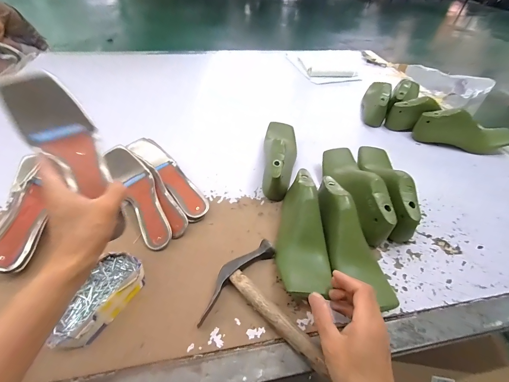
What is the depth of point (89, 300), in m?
0.339
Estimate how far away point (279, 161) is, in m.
0.523
